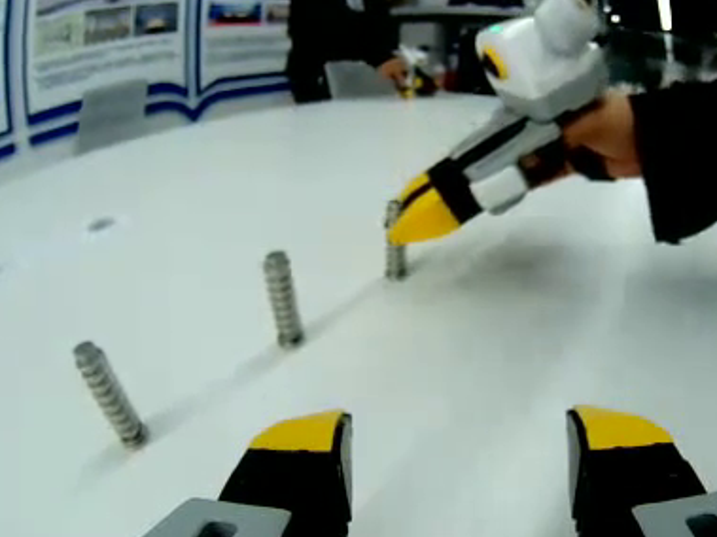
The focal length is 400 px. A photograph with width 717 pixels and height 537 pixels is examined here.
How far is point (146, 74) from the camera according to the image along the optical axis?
1.733 meters

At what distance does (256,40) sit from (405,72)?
1298mm

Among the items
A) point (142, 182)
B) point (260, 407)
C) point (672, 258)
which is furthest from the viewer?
point (142, 182)

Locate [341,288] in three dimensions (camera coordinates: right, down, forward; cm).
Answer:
(-1.2, 1.4, 28.8)

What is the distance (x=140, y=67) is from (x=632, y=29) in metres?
4.817

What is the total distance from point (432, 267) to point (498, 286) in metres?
0.054

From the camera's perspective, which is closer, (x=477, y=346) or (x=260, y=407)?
(x=260, y=407)

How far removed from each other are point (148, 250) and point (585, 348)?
36.7 centimetres

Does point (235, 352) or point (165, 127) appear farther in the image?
point (165, 127)

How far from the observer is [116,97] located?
1460mm

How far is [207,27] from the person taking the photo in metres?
1.848

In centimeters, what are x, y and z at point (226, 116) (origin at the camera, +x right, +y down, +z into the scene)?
(-82.9, -86.7, 220.0)

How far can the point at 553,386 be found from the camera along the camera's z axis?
0.189 meters

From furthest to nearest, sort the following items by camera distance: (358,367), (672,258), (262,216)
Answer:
1. (262,216)
2. (672,258)
3. (358,367)

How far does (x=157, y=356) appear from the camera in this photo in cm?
22.6

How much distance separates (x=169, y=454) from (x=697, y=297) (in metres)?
0.366

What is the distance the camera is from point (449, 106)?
1174mm

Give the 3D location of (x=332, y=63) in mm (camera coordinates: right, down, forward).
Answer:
(-124, -723, 1311)

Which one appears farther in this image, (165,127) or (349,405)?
(165,127)

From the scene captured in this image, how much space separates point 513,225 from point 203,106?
2.180 meters

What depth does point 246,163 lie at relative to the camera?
598 millimetres

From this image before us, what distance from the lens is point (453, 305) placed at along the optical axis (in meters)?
0.261

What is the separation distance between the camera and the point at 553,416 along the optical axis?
17.2cm
